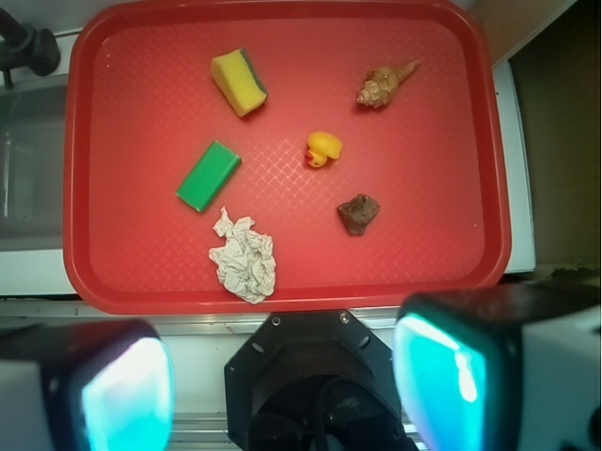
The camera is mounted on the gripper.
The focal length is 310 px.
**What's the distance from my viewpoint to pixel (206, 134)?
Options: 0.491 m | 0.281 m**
0.281 m

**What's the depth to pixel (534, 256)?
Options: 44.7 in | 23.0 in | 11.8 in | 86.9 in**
11.8 in

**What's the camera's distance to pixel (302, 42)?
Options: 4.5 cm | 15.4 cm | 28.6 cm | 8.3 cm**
28.6 cm

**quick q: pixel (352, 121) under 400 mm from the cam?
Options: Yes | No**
Yes

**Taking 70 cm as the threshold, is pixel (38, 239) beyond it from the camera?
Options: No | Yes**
No

